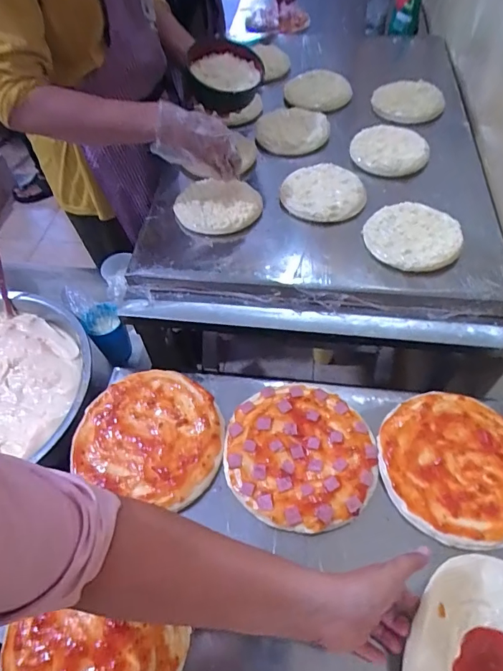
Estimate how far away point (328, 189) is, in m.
0.773
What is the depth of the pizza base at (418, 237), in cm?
71.0
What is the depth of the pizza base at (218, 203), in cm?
76.7
